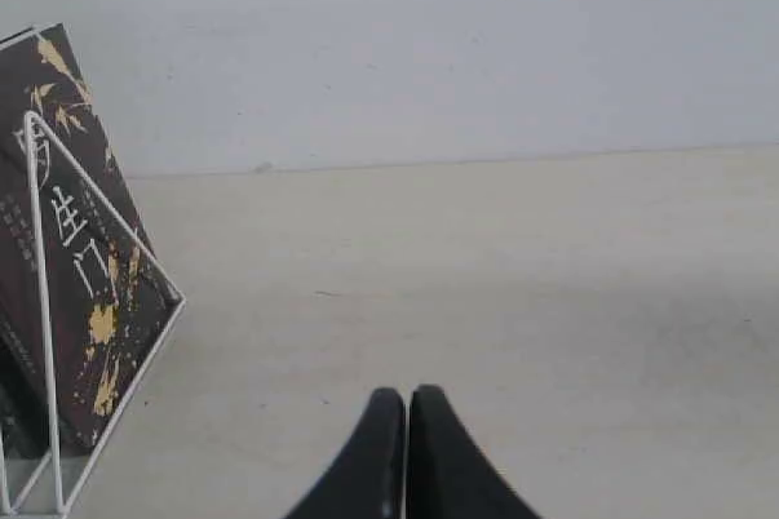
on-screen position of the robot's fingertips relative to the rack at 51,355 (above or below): below
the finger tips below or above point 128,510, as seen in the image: above
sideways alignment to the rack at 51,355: left 0.183 meters
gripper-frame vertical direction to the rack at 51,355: down
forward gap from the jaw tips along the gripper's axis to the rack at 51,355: 0.195 meters
